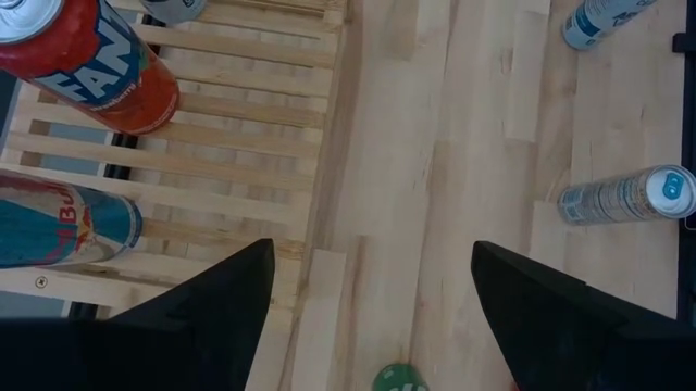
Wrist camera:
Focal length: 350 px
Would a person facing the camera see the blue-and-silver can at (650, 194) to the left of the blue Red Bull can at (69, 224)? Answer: yes
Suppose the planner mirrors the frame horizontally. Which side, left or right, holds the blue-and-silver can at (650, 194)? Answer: left
